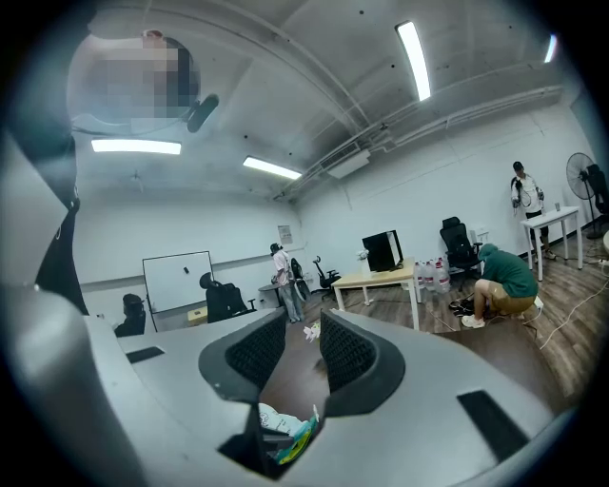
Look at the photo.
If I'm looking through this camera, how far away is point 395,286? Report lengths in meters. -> 2.832 meters
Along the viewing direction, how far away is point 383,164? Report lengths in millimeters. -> 2817 millimeters
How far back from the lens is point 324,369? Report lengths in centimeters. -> 44.3 centimeters
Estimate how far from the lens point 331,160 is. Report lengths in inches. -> 112.1 inches
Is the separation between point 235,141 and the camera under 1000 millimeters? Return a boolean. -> false
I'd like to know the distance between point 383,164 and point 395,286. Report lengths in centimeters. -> 281.3 centimeters
